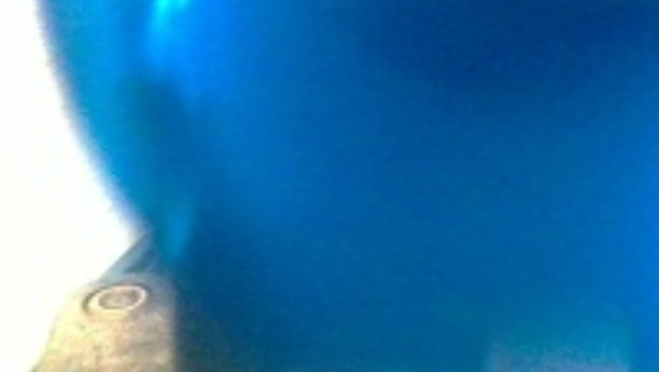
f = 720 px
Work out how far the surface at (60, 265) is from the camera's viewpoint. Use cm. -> roughly 18.7 centimeters
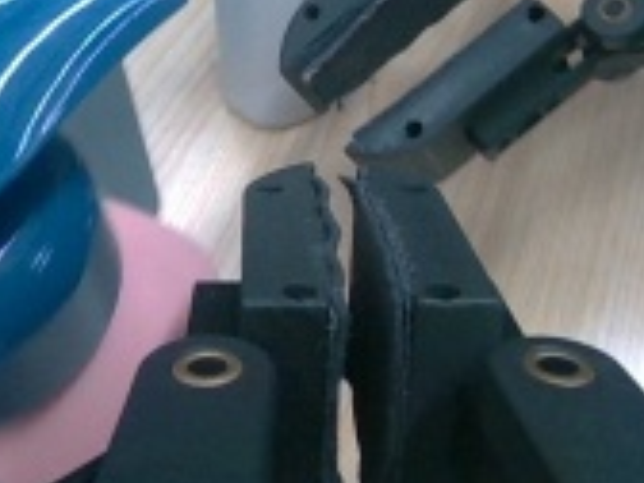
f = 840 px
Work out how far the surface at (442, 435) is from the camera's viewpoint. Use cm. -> roughly 7.9 centimeters
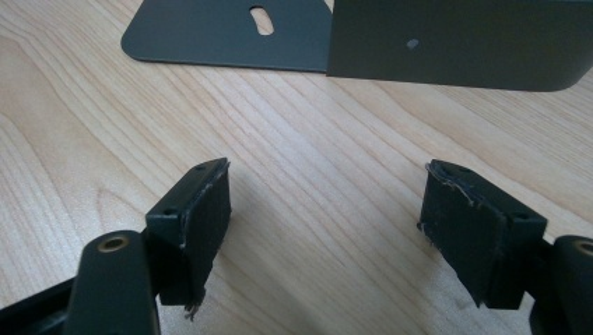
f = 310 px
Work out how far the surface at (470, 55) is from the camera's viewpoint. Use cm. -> roughly 12.5 centimeters
